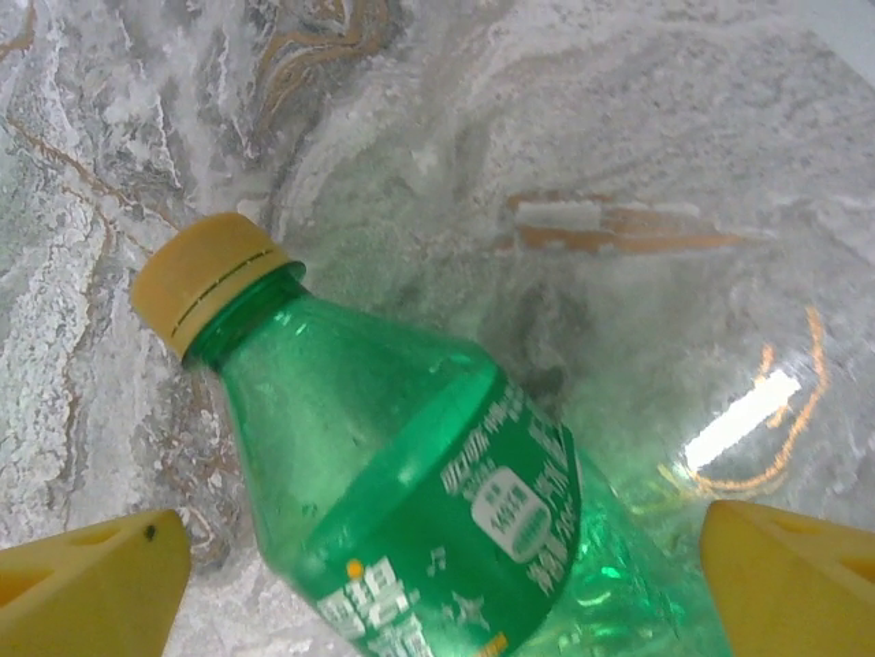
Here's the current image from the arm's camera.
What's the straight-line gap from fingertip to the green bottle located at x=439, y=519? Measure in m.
Roughly 0.010 m.
